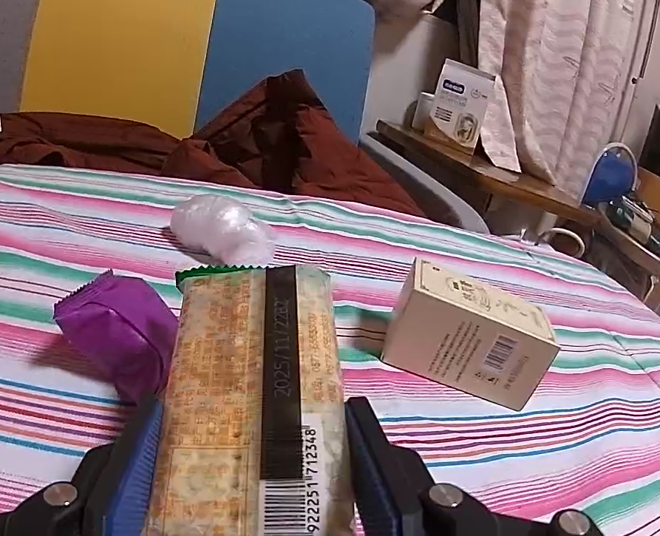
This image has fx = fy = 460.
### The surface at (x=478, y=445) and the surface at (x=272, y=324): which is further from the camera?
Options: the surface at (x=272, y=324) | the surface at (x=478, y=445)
the surface at (x=478, y=445)

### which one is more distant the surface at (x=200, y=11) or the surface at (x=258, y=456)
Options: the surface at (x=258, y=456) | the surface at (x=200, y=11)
the surface at (x=200, y=11)

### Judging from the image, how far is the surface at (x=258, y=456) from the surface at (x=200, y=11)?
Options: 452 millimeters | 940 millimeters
940 millimeters

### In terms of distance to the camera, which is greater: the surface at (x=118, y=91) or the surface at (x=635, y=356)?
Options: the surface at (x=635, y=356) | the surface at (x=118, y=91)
the surface at (x=118, y=91)

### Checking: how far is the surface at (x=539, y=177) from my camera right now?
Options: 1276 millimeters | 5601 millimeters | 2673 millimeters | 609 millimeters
1276 millimeters

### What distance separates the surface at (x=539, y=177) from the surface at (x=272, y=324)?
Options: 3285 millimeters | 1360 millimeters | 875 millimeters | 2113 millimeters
1360 millimeters

